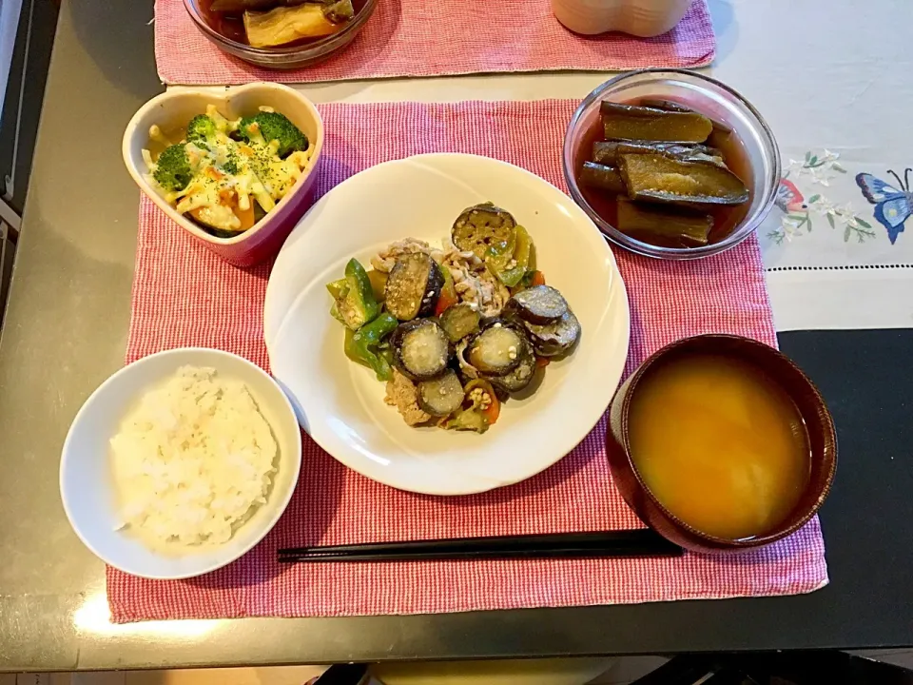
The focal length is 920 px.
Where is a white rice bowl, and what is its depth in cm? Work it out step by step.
Pixel: (191, 478)
Edges: (73, 529), (286, 400)
Size in the image = sqrt((286 - 73)^2 + (529 - 400)^2) = 249 px
Actual size ≈ 13.0 cm
Depth = focal length * actual size / size in the image = 920 * 13.0 / 249 = 48.0 cm
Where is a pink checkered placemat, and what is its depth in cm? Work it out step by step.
Pixel: (387, 512)
Edges: (130, 358), (815, 523)
Size in the image = sqrt((815 - 130)^2 + (523 - 358)^2) = 705 px
Actual size ≈ 39.4 cm
Depth = focal length * actual size / size in the image = 920 * 39.4 / 705 = 51.4 cm
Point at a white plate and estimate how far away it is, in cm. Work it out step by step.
Pixel: (358, 391)
Edges: (266, 291), (623, 362)
Size in the image = sqrt((623 - 266)^2 + (362 - 291)^2) = 364 px
Actual size ≈ 20.2 cm
Depth = focal length * actual size / size in the image = 920 * 20.2 / 364 = 51.1 cm
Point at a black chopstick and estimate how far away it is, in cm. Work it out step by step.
Pixel: (495, 548)
Edges: (279, 554), (681, 548)
Size in the image = sqrt((681 - 279)^2 + (554 - 548)^2) = 402 px
Actual size ≈ 21.9 cm
Depth = focal length * actual size / size in the image = 920 * 21.9 / 402 = 50.1 cm
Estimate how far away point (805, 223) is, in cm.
59.4
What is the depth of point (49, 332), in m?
0.55
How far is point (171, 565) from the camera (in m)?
0.46
